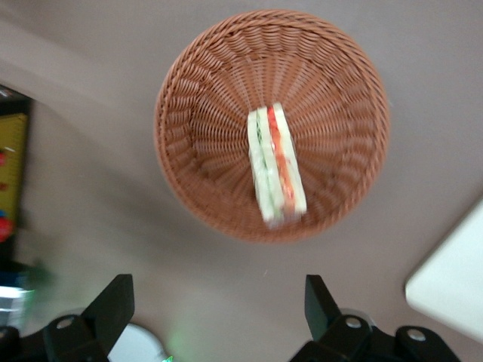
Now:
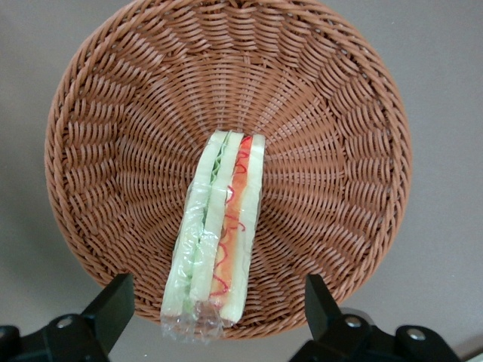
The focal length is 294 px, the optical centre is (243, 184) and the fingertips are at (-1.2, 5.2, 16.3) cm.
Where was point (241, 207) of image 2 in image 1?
[283, 151]
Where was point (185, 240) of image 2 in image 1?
[260, 180]
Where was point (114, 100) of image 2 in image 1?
[190, 93]
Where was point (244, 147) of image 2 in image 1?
[270, 115]
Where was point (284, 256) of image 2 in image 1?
[327, 173]
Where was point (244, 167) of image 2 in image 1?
[275, 126]
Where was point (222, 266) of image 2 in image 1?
[285, 185]
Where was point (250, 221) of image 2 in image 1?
[291, 156]
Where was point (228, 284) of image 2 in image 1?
[292, 193]
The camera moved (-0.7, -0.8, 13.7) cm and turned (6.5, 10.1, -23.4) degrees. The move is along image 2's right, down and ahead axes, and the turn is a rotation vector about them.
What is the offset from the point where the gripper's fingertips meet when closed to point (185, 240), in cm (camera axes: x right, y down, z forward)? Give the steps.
In image 1: (260, 180)
Lens distortion: small
Without the rotation = (260, 180) rotated by (-6.5, -10.1, 23.4) degrees = (203, 209)
Shift in y = 209 − 240 = -31 px
Pixels from centre = 209 − 184 = 25 px
Depth = (focal length × move down − pixels from centre × move ahead) / shift = (294 × (-0.8) − 25 × 13.7) / (-31) = (-235.2 − 342.5) / (-31) = -577.7 / (-31) = 18.6 cm
Right of the camera = (x − centre x) × depth / focal length = (185 − 243) × 18.6 / 294 = -3.7 cm
Down from the camera = (y − centre y) × depth / focal length = (240 − 184) × 18.6 / 294 = 3.5 cm
Offset = (right, down, depth) − fingertips = (-3.7, 3.5, 18.6) − (-1.2, 5.2, 16.3) = (-2.5, -1.7, 2.3) cm
If I closed now, would that point be between the fingertips? no
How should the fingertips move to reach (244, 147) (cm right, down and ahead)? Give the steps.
In image 1: (270, 115)
Lens distortion: small
Without the rotation = (270, 115) rotated by (-6.5, -10.1, 23.4) degrees = (237, 155)
Shift in y = 155 − 147 = 8 px, too small to triangulate
Depth ≈ 23.1 cm
Right of the camera = (x − centre x) × depth / focal length = (244 − 243) × 23.1 / 294 = 0.1 cm
Down from the camera = (y − centre y) × depth / focal length = (147 − 184) × 23.1 / 294 = -2.9 cm
Offset = (right, down, depth) − fingertips = (0.1, -2.9, 23.1) − (-1.2, 5.2, 16.3) = (1.3, -8.1, 6.8) cm
If I closed now, would that point be between the fingertips? no
